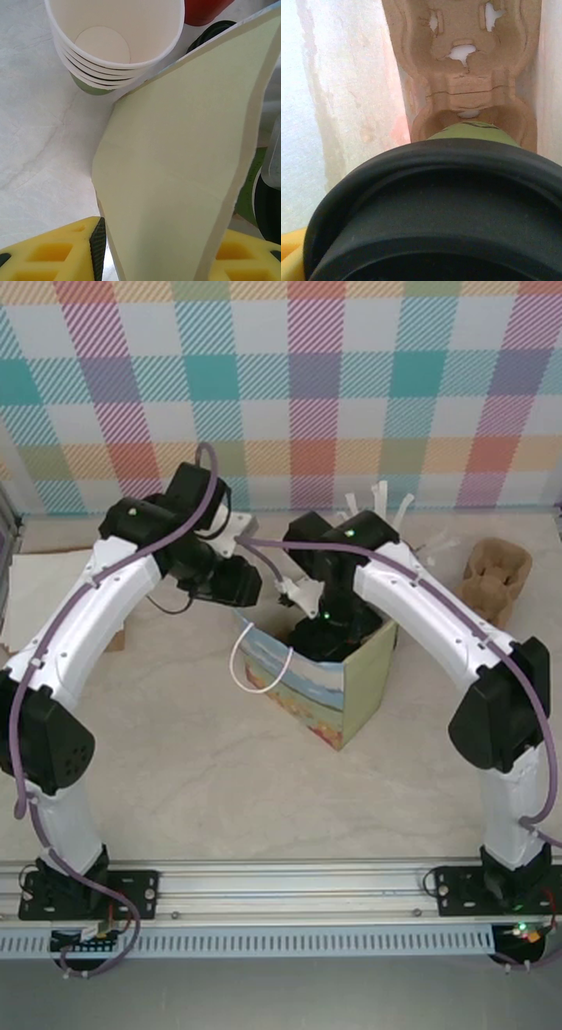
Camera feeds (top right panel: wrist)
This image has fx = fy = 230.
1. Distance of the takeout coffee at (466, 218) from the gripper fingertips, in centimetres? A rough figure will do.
Looks like 5 centimetres.
